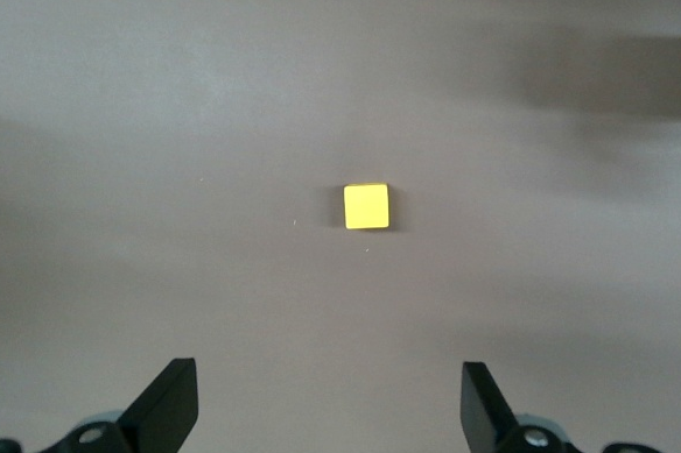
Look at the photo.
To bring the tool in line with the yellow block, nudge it right.
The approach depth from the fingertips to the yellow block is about 364 millimeters.
